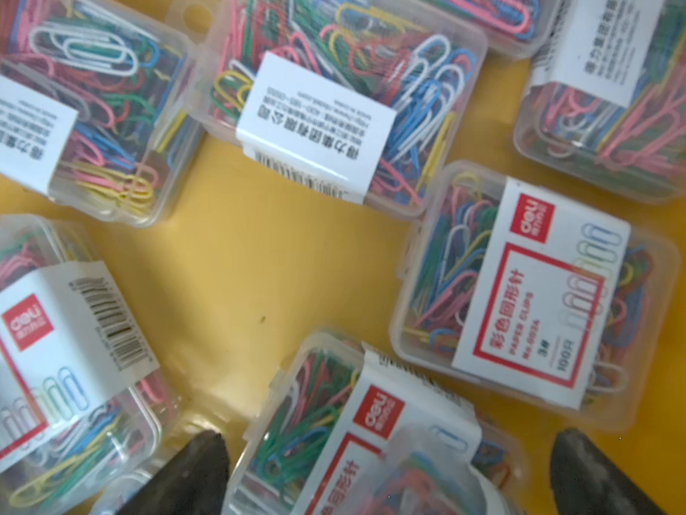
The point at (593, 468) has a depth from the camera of 7.6 centimeters.
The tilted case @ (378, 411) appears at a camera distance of 10.0 centimeters.
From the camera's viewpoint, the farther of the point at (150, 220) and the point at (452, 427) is the point at (150, 220).
